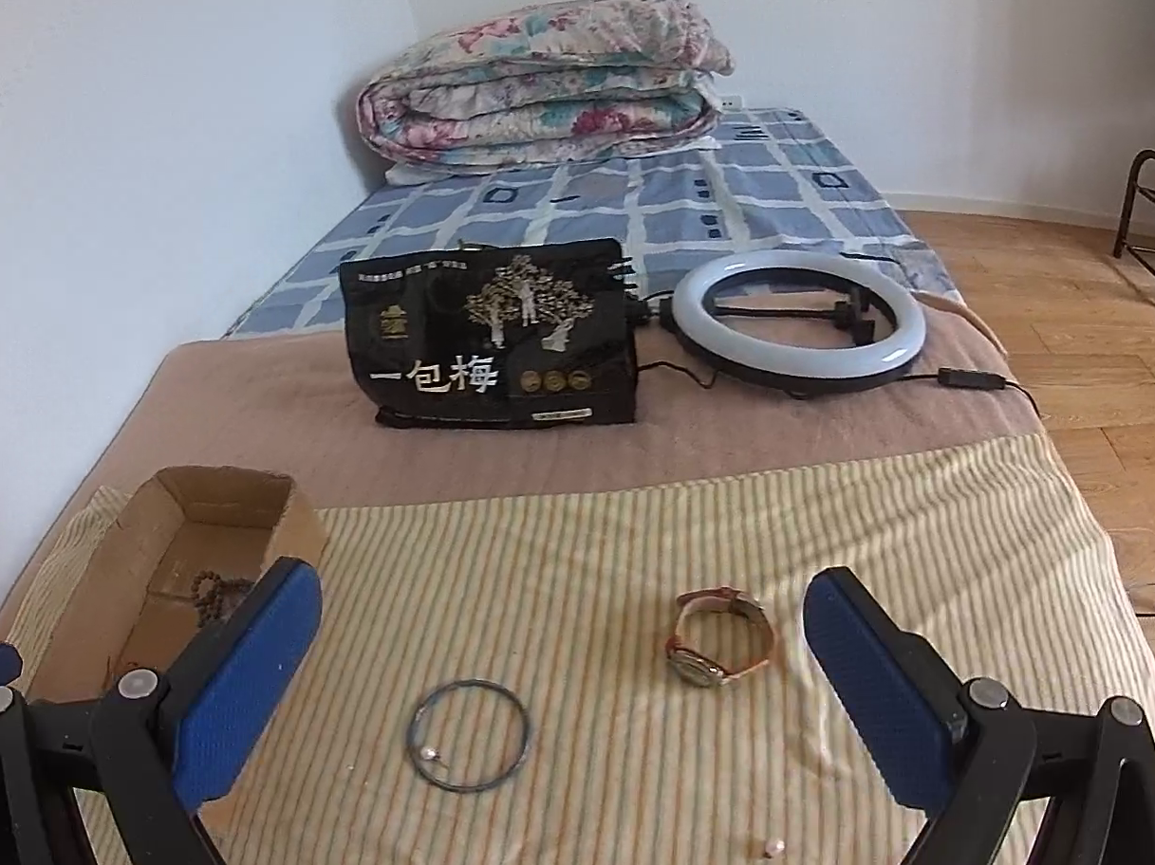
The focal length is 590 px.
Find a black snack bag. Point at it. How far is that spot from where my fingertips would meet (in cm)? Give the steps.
Where the fingertips would meet: at (560, 554), depth: about 12.9 cm
Black snack bag: at (507, 338), depth: about 45.4 cm
Forward = object depth - fingertip depth = 45.4 - 12.9 = 32.5 cm
Right of the fingertips: about -3.9 cm
Down from the fingertips: about -7.9 cm
Distance = sqrt(forward^2 + right^2 + down^2) = sqrt(32.5^2 + (-3.9)^2 + (-7.9)^2) = 33.7 cm
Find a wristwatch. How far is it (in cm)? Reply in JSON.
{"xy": [692, 663], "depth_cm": 28.0}
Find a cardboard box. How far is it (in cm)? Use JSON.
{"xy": [191, 522], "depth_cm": 43.5}
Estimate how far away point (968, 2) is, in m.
1.038
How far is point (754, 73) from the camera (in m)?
1.345
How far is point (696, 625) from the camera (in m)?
0.317
